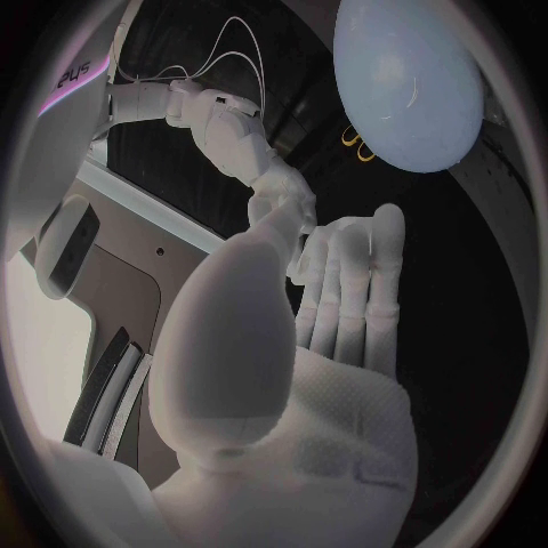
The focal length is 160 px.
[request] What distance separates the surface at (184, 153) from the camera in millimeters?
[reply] 1012
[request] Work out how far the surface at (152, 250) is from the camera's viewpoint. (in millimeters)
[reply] 1144
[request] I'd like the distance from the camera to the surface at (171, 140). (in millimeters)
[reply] 915
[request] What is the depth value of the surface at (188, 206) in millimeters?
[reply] 1404
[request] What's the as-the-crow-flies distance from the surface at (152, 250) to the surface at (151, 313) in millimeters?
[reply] 465
